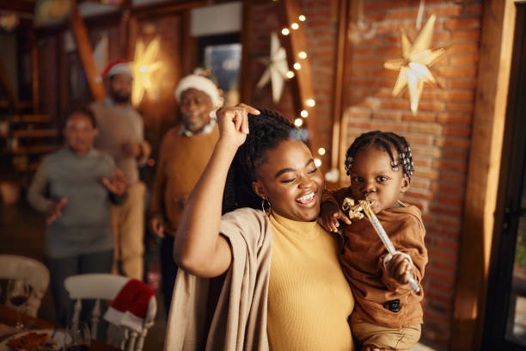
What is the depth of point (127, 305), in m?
1.88
